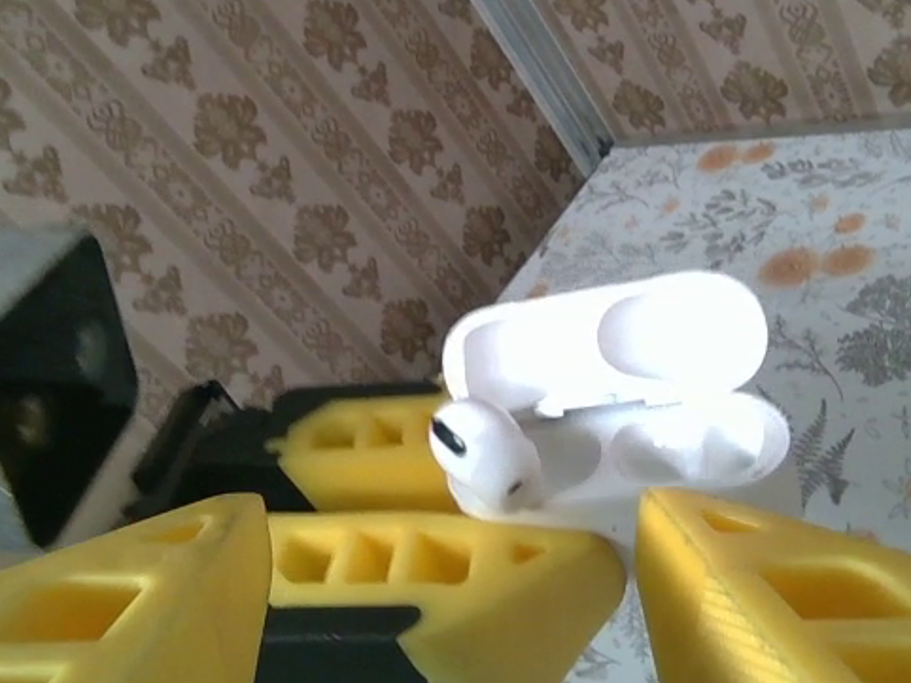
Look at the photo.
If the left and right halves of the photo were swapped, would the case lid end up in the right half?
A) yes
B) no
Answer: B)
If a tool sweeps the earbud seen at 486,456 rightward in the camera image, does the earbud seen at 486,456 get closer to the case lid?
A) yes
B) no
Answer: A)
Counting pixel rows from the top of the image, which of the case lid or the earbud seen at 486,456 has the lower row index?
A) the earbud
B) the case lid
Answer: B)
